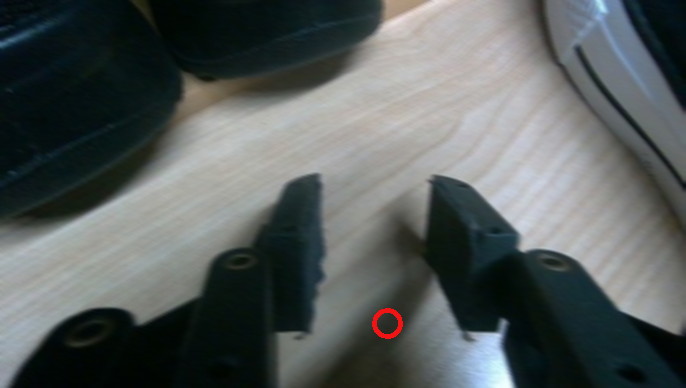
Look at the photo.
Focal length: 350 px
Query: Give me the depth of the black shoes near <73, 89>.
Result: 8.1 cm.
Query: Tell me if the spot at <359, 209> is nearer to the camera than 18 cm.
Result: Yes.
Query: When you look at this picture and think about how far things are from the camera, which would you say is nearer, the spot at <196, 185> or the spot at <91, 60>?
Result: The spot at <91, 60>.
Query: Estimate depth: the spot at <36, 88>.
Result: 7.6 cm.
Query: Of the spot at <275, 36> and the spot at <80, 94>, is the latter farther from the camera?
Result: No.
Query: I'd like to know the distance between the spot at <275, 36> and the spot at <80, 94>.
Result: 5.4 cm.
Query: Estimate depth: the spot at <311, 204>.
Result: 8.2 cm.
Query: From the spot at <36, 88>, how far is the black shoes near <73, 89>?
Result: 0.7 cm.
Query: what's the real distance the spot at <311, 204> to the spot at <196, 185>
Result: 5.5 cm.
